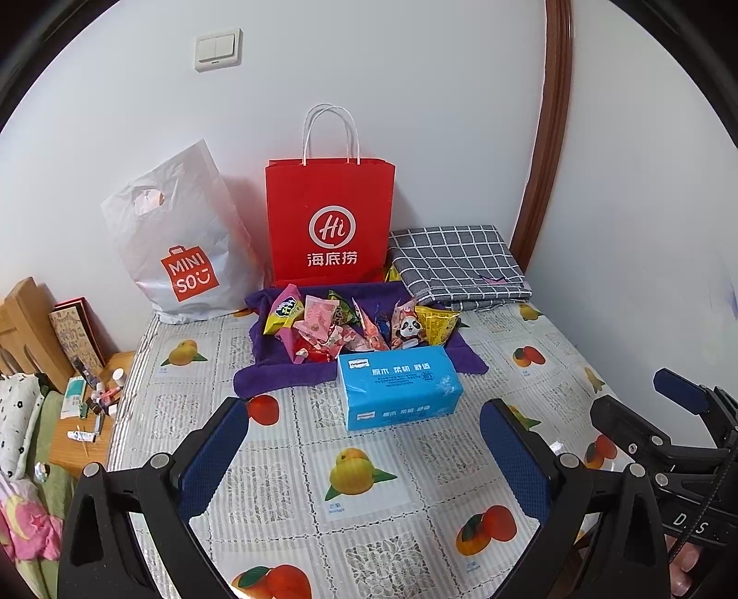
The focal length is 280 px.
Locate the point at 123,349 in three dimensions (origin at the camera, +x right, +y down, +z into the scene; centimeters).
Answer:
(-72.1, 8.7, 62.0)

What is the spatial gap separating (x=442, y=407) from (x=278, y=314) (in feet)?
0.918

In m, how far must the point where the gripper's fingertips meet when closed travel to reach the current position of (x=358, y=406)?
0.204

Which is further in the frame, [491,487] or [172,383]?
[172,383]

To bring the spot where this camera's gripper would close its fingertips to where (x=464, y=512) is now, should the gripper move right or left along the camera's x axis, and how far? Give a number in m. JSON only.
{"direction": "right", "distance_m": 0.118}

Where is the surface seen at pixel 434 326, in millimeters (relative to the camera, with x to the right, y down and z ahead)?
(112, 10, 442)

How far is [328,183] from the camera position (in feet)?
1.442

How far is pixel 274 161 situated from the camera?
0.469 meters

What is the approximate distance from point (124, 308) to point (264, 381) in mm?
538

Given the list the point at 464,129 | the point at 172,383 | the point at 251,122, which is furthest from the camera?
the point at 464,129

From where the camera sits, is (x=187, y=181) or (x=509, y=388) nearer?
(x=187, y=181)

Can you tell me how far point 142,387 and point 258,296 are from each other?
275 millimetres

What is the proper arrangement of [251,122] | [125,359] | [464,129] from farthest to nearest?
[125,359], [464,129], [251,122]

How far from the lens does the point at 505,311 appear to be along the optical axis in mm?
597

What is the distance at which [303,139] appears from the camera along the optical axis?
46.2 centimetres

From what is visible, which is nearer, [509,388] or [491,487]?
[491,487]

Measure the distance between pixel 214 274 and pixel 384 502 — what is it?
0.439 metres

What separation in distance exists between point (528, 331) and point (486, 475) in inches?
14.26

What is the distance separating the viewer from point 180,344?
0.436m

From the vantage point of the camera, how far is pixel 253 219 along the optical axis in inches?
21.27

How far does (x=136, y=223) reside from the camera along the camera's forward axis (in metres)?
0.325

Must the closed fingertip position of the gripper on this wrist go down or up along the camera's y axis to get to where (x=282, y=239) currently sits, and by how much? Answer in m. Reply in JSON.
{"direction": "up", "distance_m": 0.181}

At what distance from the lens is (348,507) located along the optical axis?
0.265 meters

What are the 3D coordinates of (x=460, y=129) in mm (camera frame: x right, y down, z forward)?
(224, -443, 519)

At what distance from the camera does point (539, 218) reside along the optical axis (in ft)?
2.201

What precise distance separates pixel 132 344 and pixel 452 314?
33.24 inches

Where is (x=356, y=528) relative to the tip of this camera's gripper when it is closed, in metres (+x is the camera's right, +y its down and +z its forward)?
(-0.008, 0.190, 0.116)
